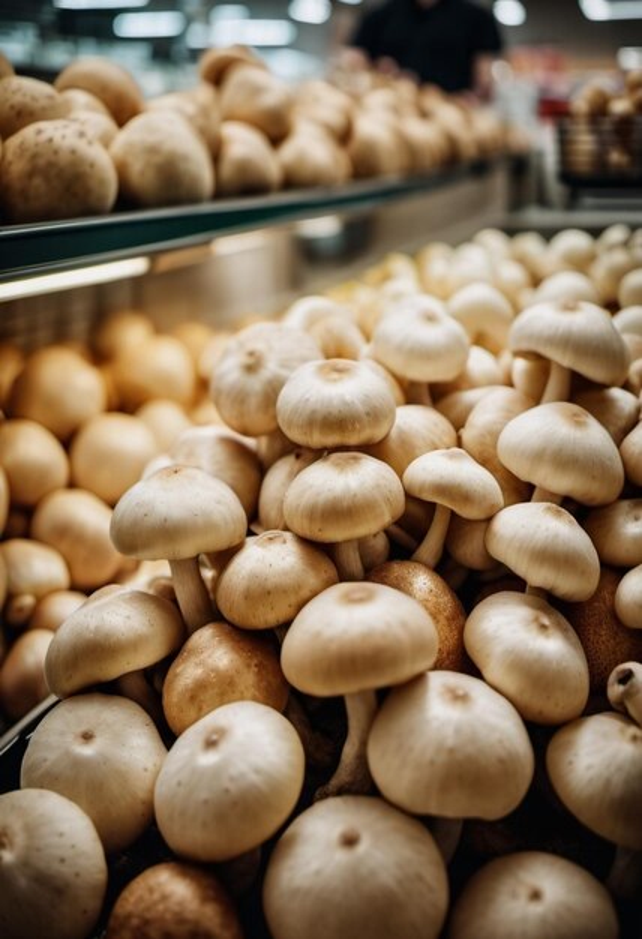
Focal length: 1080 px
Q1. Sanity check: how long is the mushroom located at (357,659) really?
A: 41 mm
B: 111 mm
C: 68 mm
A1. C

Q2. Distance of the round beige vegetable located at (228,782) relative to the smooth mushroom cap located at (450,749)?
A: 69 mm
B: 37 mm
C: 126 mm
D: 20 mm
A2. A

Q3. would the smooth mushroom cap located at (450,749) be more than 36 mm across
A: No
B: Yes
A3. B

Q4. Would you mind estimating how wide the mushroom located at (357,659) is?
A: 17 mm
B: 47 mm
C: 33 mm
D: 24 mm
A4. B

